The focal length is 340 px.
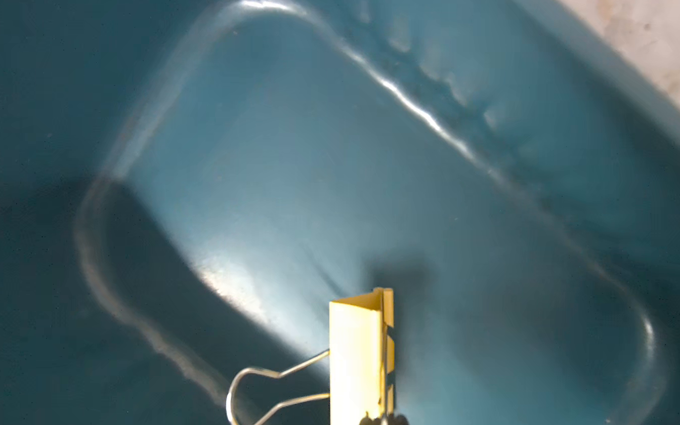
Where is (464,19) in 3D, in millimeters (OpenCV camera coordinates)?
(28, -40, 77)

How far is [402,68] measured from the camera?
117 millimetres

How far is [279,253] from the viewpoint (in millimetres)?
135

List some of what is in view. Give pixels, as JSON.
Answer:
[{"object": "single yellow binder clip", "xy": [352, 359]}]

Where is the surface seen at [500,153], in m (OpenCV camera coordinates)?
(0.056, -0.019, 0.114)

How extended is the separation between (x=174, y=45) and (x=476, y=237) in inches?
4.98

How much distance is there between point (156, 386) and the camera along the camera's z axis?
0.13 meters

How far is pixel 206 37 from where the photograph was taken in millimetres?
137

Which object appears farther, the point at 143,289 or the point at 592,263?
the point at 143,289

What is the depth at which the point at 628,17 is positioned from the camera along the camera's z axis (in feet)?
0.38

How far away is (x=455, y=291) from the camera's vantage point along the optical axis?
0.411 feet

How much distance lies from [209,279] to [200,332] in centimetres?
2.1

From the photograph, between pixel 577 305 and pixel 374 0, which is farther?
pixel 577 305

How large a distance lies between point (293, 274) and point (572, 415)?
122 mm

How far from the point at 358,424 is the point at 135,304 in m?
0.10

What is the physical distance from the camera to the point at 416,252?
12.7 cm

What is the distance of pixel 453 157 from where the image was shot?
0.404ft

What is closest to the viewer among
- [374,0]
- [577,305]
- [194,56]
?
[374,0]
